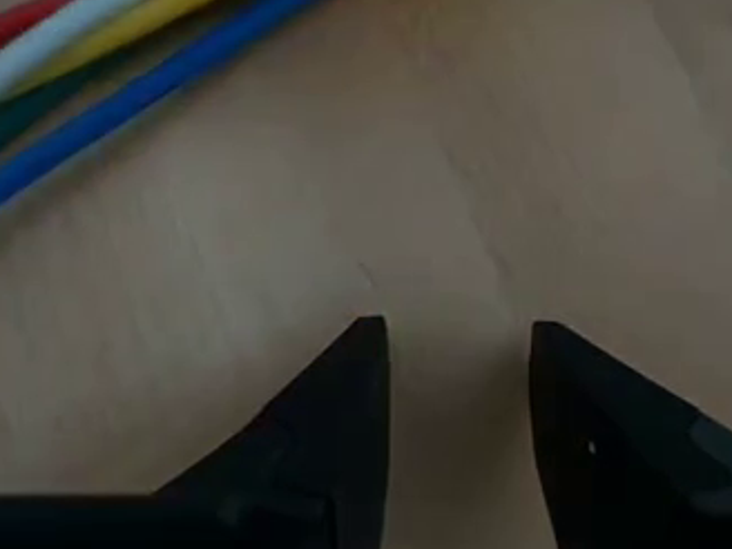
the point at (697, 416) depth from viewpoint (cm) = 7.4
more distant: the point at (362, 501) or the point at (704, 148) = point at (704, 148)
depth to the point at (199, 411) (cm) = 11.7
depth of the point at (427, 458) (cm) = 11.6
the point at (650, 440) depth estimate (cm) = 6.9
